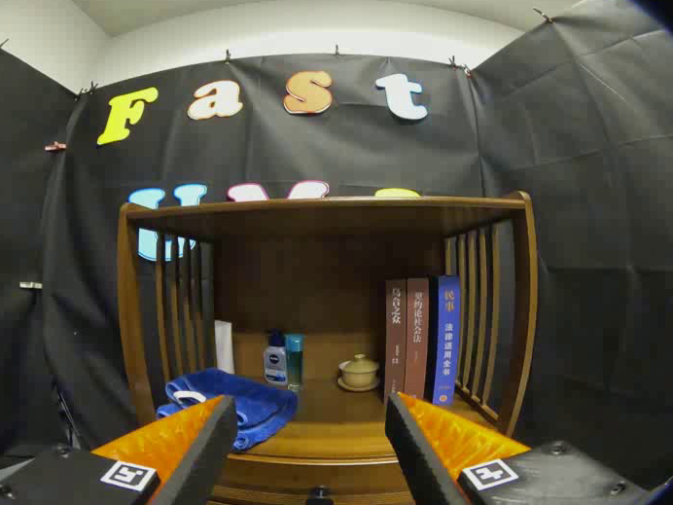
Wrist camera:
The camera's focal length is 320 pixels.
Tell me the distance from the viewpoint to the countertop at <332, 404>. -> 53.7 cm
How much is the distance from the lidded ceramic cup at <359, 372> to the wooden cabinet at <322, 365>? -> 13.5 cm
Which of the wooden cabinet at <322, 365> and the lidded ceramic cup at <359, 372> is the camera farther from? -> the wooden cabinet
